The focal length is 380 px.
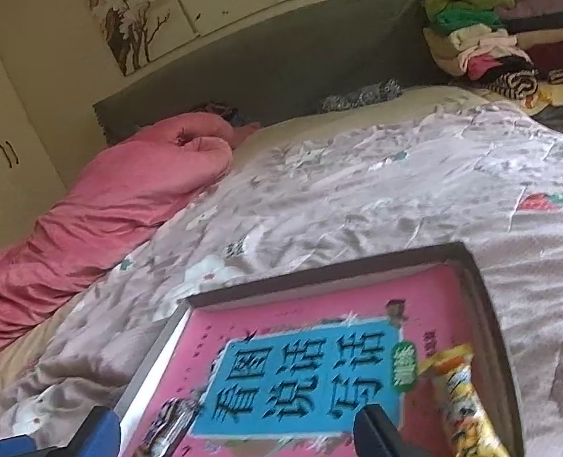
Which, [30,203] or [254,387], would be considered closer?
[254,387]

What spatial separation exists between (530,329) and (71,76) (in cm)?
297.3

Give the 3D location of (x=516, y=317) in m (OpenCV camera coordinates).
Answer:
(0.182, 0.057, 0.245)

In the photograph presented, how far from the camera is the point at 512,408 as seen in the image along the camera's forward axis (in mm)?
165

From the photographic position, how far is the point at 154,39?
2.179 metres

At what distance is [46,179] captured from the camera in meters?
2.555

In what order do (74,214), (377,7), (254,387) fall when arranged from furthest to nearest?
(377,7)
(74,214)
(254,387)

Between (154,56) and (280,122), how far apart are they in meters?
1.024

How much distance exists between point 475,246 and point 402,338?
0.142m

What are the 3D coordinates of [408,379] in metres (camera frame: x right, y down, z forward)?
(0.091, 0.100, 0.238)

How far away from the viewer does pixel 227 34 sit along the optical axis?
209.2 centimetres

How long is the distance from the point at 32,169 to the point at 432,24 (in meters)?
2.800

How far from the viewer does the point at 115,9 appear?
2.108 metres

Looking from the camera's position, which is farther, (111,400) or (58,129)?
(58,129)

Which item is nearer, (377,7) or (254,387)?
(254,387)

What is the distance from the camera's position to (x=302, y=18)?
1881 millimetres

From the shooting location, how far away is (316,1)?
6.385ft

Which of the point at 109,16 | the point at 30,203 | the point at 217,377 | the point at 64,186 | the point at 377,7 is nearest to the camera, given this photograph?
the point at 217,377

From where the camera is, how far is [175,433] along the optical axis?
9.68 inches

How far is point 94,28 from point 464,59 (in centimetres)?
228.5

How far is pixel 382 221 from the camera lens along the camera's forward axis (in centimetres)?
49.3

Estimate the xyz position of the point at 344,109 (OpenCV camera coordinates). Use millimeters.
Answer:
(305, -582, 1748)

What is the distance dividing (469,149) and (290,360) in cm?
57.5
